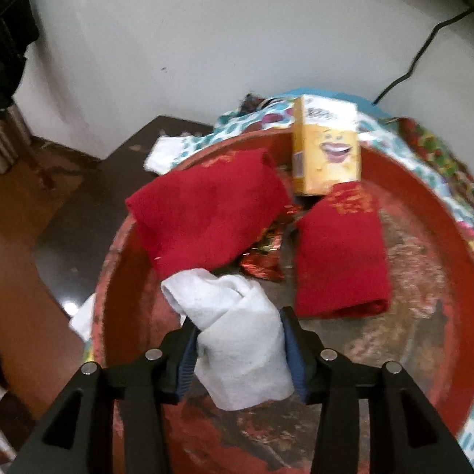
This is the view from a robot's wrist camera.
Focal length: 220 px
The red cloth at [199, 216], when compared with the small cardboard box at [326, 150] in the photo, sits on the left.
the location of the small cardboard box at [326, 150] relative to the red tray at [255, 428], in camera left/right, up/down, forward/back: 2.3 in right, 7.5 in up and 1.8 in forward
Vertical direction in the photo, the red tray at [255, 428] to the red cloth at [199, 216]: up.
